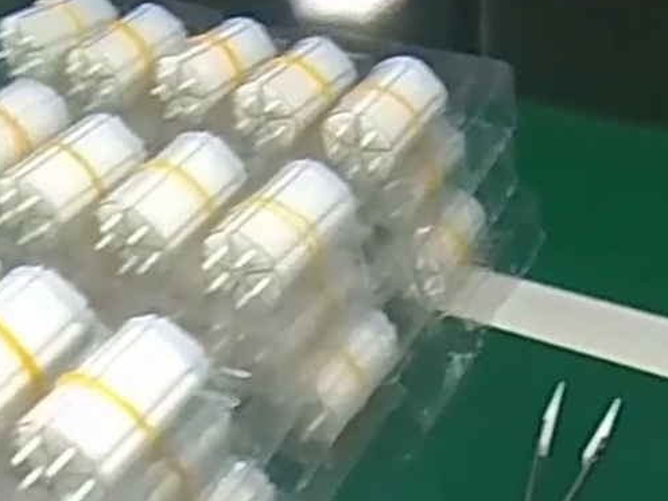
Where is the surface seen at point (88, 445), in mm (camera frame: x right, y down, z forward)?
(-74, 59, 309)

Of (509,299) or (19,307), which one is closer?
(19,307)

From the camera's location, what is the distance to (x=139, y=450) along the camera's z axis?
0.32 metres

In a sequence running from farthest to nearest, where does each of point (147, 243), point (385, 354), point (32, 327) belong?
1. point (385, 354)
2. point (147, 243)
3. point (32, 327)

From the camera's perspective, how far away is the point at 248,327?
0.41 meters

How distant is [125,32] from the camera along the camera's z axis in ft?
1.72

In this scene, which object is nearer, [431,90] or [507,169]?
[431,90]

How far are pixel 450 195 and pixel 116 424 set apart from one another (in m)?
0.24

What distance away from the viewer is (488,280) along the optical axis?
1.706ft

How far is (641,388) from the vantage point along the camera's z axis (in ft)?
1.50

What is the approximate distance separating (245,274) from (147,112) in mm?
171

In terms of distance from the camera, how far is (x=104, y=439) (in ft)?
1.02

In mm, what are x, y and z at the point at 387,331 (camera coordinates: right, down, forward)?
(24, 37, 453)

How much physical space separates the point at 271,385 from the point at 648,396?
0.576ft

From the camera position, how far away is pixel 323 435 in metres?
0.42

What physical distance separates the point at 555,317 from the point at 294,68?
0.18 metres

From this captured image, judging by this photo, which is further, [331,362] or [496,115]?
[496,115]

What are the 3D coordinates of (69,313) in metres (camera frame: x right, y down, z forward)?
(-0.093, 0.022, 0.359)

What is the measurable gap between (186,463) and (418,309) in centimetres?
16.5

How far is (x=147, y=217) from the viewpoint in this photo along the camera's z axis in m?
0.40

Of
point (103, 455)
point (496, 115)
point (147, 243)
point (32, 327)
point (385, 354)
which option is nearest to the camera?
point (103, 455)

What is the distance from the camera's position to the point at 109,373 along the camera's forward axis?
0.32m

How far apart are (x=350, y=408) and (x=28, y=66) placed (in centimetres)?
26.3
